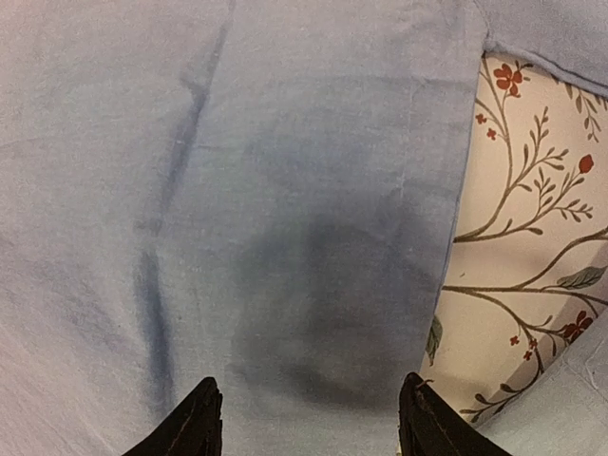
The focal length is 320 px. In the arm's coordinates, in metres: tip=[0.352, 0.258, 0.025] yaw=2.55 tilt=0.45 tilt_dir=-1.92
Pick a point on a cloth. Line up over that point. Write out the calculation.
Cloth: pixel (231, 175)
Going straight down, the gripper lands at: (314, 373)
Offset right in the image ~ -0.028 m
Offset up in the image ~ 0.070 m
Image right, in the arm's axes = (cos(yaw), sin(yaw)) = (cos(2.55), sin(2.55)) = (-0.830, 0.558)
Image up, in the arm's axes = (-sin(yaw), cos(yaw)) = (-0.558, -0.830)
Move = offset right * image right + offset up * image up = -0.028 * (-0.830, 0.558) + 0.070 * (-0.558, -0.830) = (-0.016, -0.074) m
New position = tip + move = (0.352, 0.258) + (-0.016, -0.074) = (0.336, 0.184) m
Length of the move = sqrt((-0.016)**2 + (-0.074)**2) = 0.076 m
Lined up before the move (within 0.02 m)? 0.076 >= 0.02, so no
